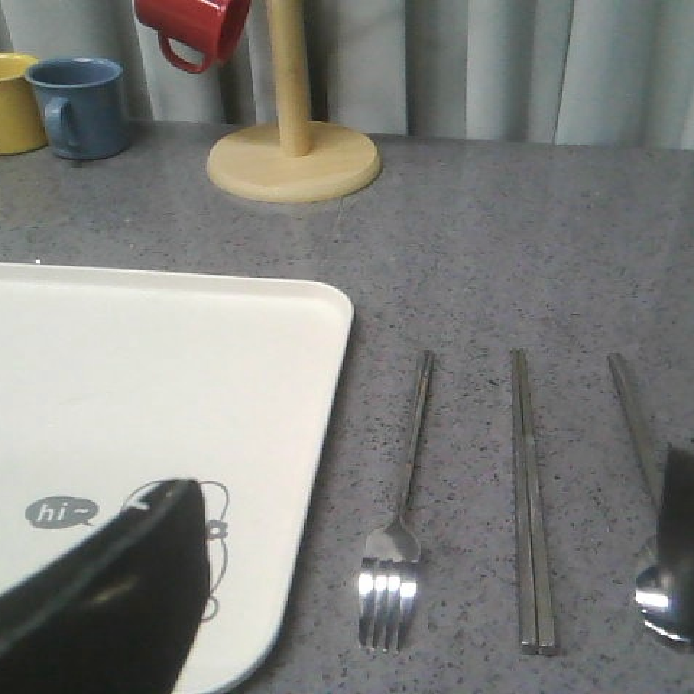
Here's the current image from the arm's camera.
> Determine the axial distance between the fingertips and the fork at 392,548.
15.9 cm.
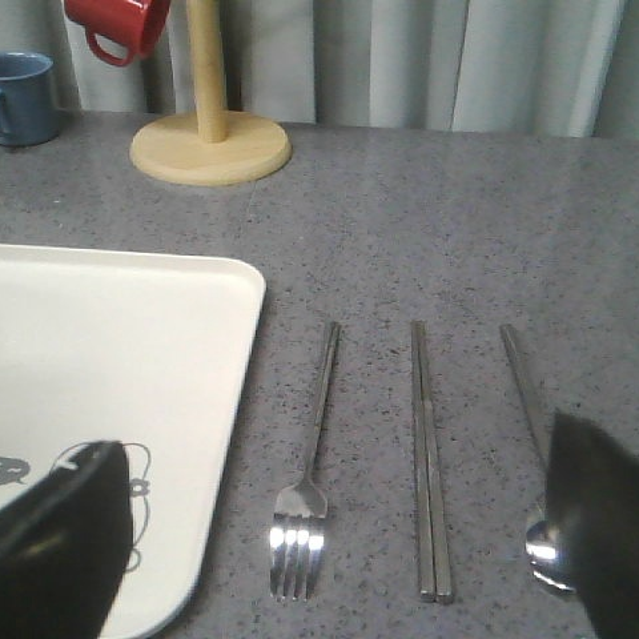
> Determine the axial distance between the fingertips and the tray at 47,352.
25.9 cm.
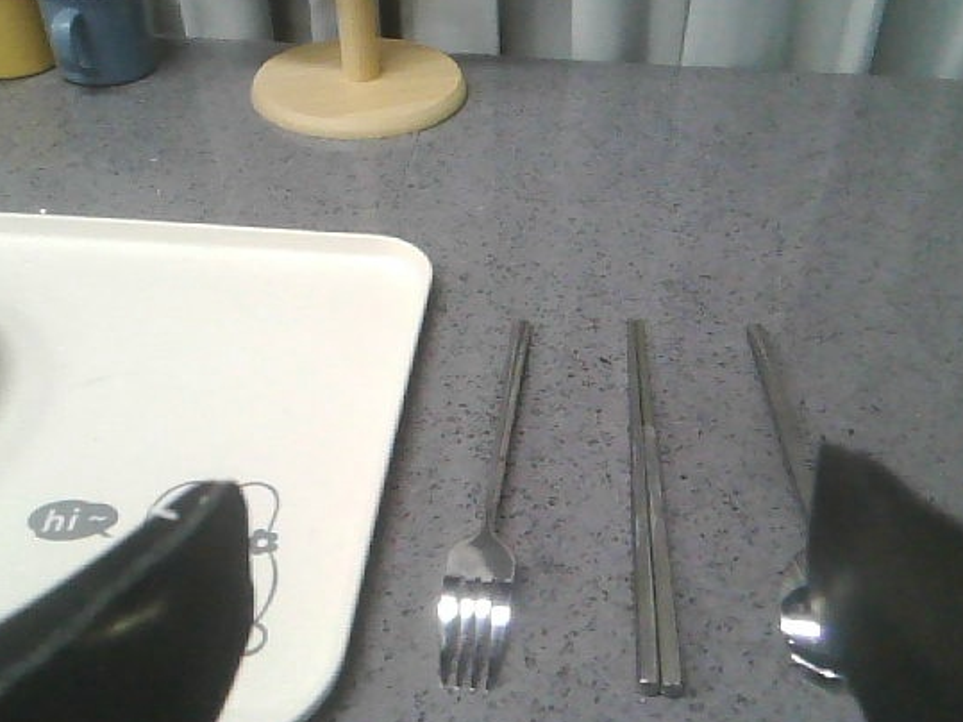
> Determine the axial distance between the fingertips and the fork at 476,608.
14.8 cm.
